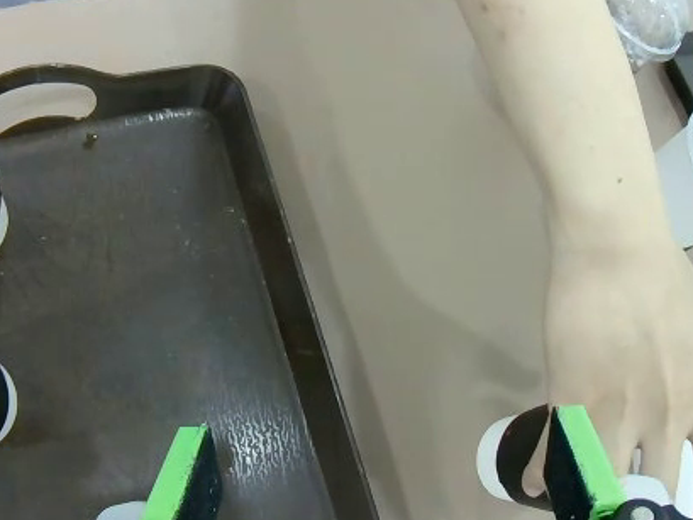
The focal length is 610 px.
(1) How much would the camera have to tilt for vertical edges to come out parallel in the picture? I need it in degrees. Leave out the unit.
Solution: 66
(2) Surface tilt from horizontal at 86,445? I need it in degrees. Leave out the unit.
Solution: 1
